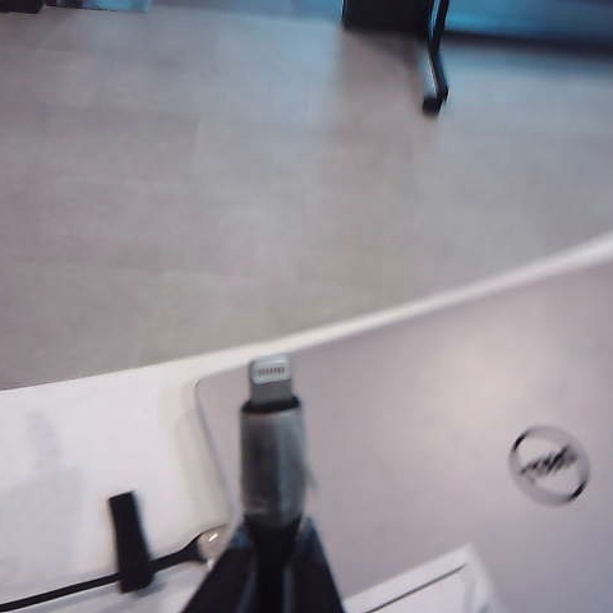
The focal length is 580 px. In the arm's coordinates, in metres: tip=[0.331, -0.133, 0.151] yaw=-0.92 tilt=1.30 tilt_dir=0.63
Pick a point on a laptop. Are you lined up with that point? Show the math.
Laptop: at (539, 424)
Where the gripper would land if it went straight down: (276, 540)
Error right in the image ≈ 0.137 m
Error up in the image ≈ 0.146 m
Image right, in the arm's axes = (cos(yaw), sin(yaw)) = (cos(-0.92), sin(-0.92)) = (0.606, -0.796)
Image up, in the arm's axes = (-sin(yaw), cos(yaw)) = (0.796, 0.606)
Move = error right · image right + error up · image up = 0.137 · (0.606, -0.796) + 0.146 · (0.796, 0.606) = (0.199, -0.021) m
Target = tip + move = (0.331, -0.133) + (0.199, -0.021) = (0.530, -0.154) m
Distance to move = √(0.199² + (-0.021)²) = 0.200 m
Lined up (within 0.02 m)? 0.200 ≥ 0.02, so no
